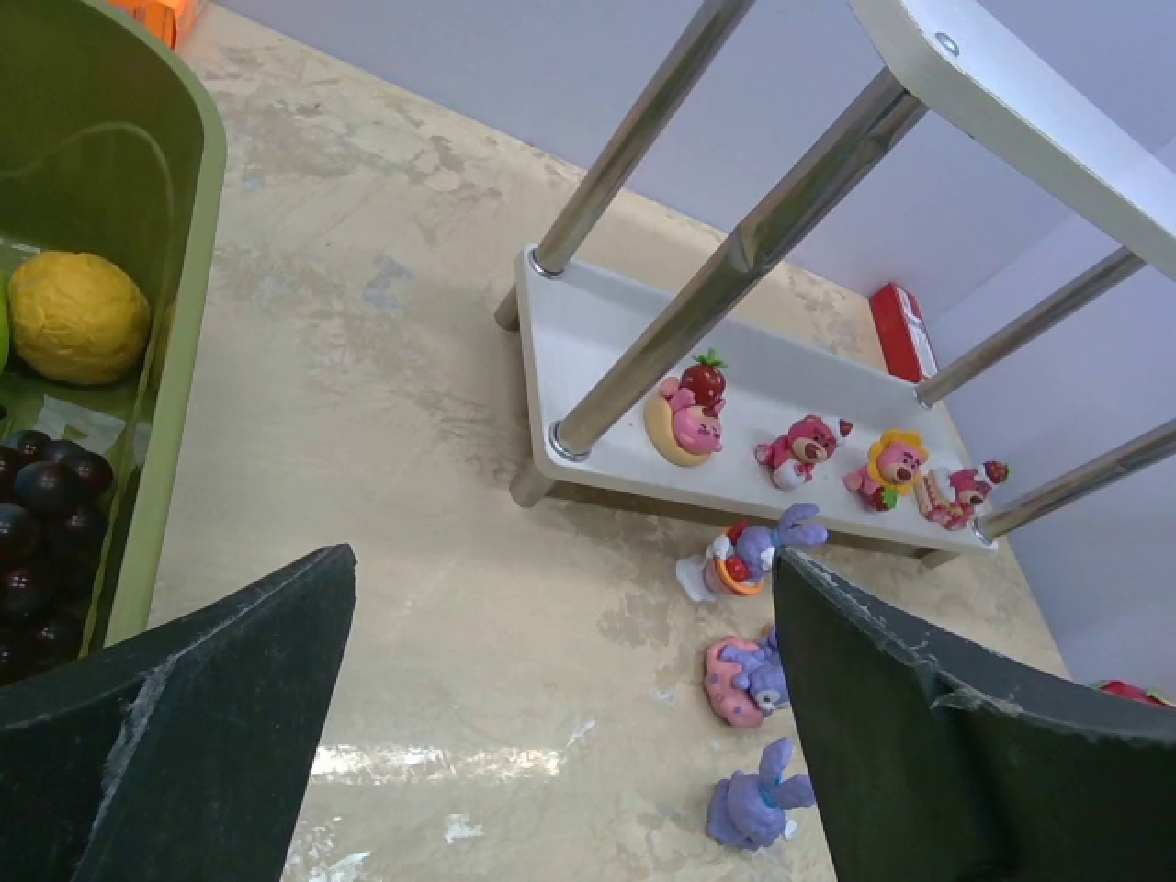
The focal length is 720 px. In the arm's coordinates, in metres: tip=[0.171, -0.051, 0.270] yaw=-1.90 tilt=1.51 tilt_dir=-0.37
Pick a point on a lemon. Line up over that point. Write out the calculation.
Lemon: pixel (79, 313)
Spot straight below the gripper: (288, 800)
Offset right in the picture ≈ -0.149 m
Offset up in the picture ≈ 0.171 m
Picture right, in the arm's axes = (cos(yaw), sin(yaw)) = (cos(-1.90), sin(-1.90)) = (-0.323, -0.946)
Picture up, in the arm's axes = (-sin(yaw), cos(yaw)) = (0.946, -0.323)
Move = offset right × picture right + offset up × picture up = -0.149 × (-0.323, -0.946) + 0.171 × (0.946, -0.323) = (0.210, 0.086) m
Target = tip + move = (0.171, -0.051) + (0.210, 0.086) = (0.381, 0.035) m
Distance to move = √(0.210² + 0.086²) = 0.227 m
Already lined up (within 0.02 m)? 0.227 ≥ 0.02, so no
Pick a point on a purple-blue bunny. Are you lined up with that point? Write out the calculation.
Purple-blue bunny: pixel (748, 803)
Spot straight below the gripper: (288, 800)
Offset right in the picture ≈ 0.244 m
Offset up in the picture ≈ 0.014 m
Picture right, in the arm's axes = (cos(yaw), sin(yaw)) = (cos(-1.90), sin(-1.90)) = (-0.323, -0.946)
Picture up, in the arm's axes = (-sin(yaw), cos(yaw)) = (0.946, -0.323)
Move = offset right × picture right + offset up × picture up = 0.244 × (-0.323, -0.946) + 0.014 × (0.946, -0.323) = (-0.066, -0.235) m
Target = tip + move = (0.171, -0.051) + (-0.066, -0.235) = (0.105, -0.286) m
Distance to move = √((-0.066)² + (-0.235)²) = 0.244 m
Lined up (within 0.02 m)? 0.244 ≥ 0.02, so no
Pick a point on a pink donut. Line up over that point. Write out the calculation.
Pink donut: pixel (732, 702)
Spot straight below the gripper: (288, 800)
Offset right in the picture ≈ 0.258 m
Offset up in the picture ≈ 0.080 m
Picture right, in the arm's axes = (cos(yaw), sin(yaw)) = (cos(-1.90), sin(-1.90)) = (-0.323, -0.946)
Picture up, in the arm's axes = (-sin(yaw), cos(yaw)) = (0.946, -0.323)
Move = offset right × picture right + offset up × picture up = 0.258 × (-0.323, -0.946) + 0.080 × (0.946, -0.323) = (-0.008, -0.270) m
Target = tip + move = (0.171, -0.051) + (-0.008, -0.270) = (0.163, -0.321) m
Distance to move = √((-0.008)² + (-0.270)²) = 0.270 m
Already lined up (within 0.02 m)? 0.270 ≥ 0.02, so no
